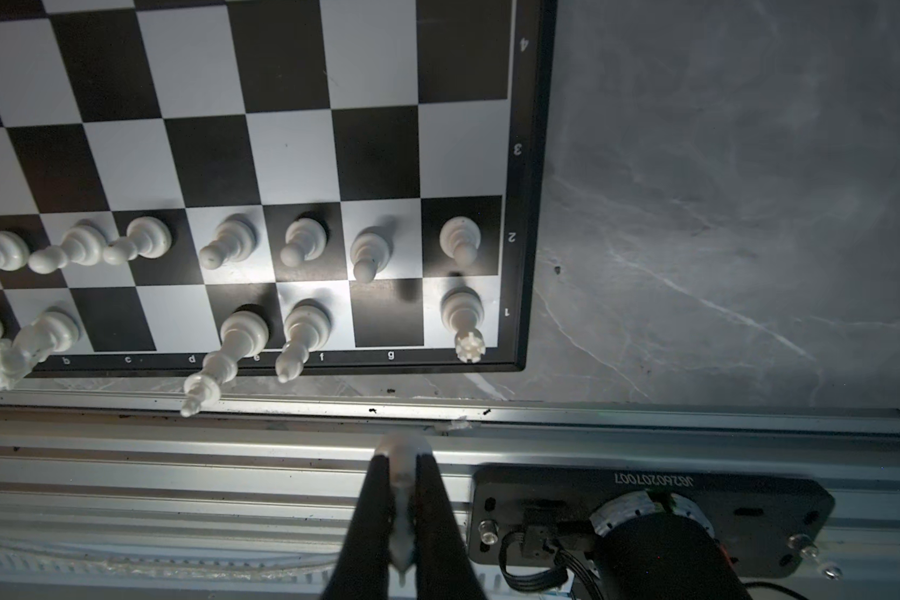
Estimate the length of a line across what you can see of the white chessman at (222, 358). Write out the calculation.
Physical span: about 4.4 cm
Edge pixels: (183, 404), (259, 317)
Apparent span = sqrt((259 - 183)^2 + (404 - 317)^2) = 116 px
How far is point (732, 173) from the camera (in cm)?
15.0
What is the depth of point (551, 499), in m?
0.213
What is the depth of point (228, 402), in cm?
21.8
